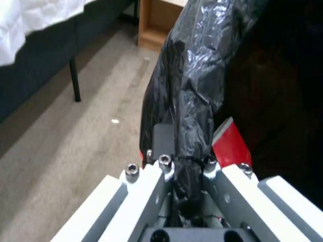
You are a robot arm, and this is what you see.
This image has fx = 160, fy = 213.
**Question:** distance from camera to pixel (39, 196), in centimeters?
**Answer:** around 48.4 centimeters

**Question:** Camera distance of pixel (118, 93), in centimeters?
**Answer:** around 84.6 centimeters

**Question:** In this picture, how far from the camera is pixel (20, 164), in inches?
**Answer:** around 20.7 inches

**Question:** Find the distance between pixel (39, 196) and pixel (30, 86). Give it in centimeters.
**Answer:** around 24.5 centimeters

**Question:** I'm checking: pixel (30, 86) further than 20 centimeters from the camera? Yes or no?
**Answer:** yes

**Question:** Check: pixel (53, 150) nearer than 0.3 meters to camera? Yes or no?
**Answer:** no

